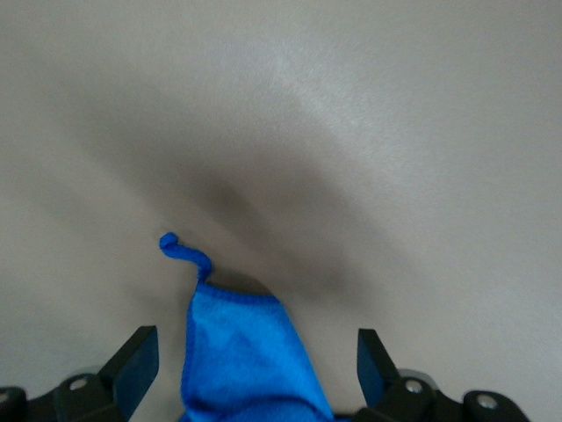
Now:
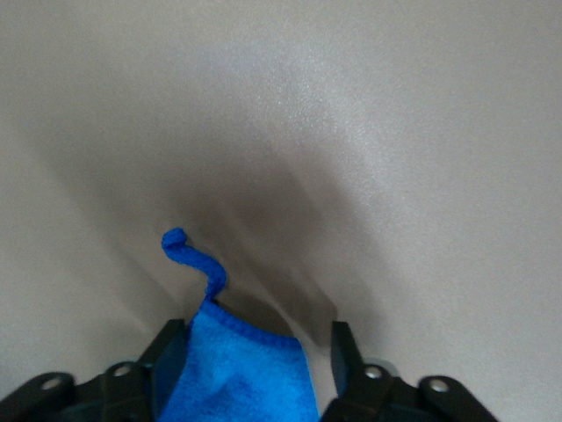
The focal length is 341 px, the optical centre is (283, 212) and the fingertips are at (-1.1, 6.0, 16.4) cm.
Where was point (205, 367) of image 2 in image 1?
[211, 332]
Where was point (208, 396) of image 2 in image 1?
[220, 352]
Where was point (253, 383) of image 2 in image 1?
[250, 336]
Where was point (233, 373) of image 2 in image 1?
[233, 331]
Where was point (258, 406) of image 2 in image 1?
[258, 352]
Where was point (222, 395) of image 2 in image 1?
[229, 348]
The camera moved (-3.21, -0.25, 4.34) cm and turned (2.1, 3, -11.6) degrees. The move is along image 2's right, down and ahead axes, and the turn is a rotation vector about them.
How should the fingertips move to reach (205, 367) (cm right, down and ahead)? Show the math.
Same point in image 1: (211, 332)
Lens distortion: small
Without the rotation = (211, 332) rotated by (-2.1, -3, 11.6) degrees = (166, 329)
Disparity in x = 166 - 205 = -39 px
Pixels from centre = 166 - 283 = -117 px
Depth = (focal length * move right - pixels from centre * move ahead) / disparity = (341 * (-3.21) - (-117) * 4.34) / (-39) = (-1094.61 - (-507.78)) / (-39) = -586.83 / (-39) = 15.0 cm
Right of the camera = (x - centre x) * depth / focal length = (205 - 283) * 15.0 / 341 = -3.4 cm
Down from the camera = (y - centre y) * depth / focal length = (367 - 212) * 15.0 / 341 = 6.8 cm
Offset = (right, down, depth) - fingertips = (-3.4, 6.8, 15.0) - (-1.1, 6.0, 16.4) = (-2.3, 0.8, -1.4) cm
Between the fingers? maybe
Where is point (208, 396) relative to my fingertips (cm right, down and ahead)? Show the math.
Same point in image 1: (220, 352)
Lens distortion: small
Without the rotation = (220, 352) rotated by (-2.1, -3, 11.6) degrees = (171, 351)
Disparity in y = 351 - 396 = -45 px
Pixels from centre = 351 - 212 = 139 px
Depth = (focal length * move down - pixels from centre * move ahead) / disparity = (341 * (-0.25) - 139 * 4.34) / (-45) = (-85.25 - 603.26) / (-45) = -688.51 / (-45) = 15.3 cm
Right of the camera = (x - centre x) * depth / focal length = (208 - 283) * 15.3 / 341 = -3.4 cm
Down from the camera = (y - centre y) * depth / focal length = (396 - 212) * 15.3 / 341 = 8.3 cm
Offset = (right, down, depth) - fingertips = (-3.4, 8.3, 15.3) - (-1.1, 6.0, 16.4) = (-2.3, 2.3, -1.1) cm
Between the fingers? no
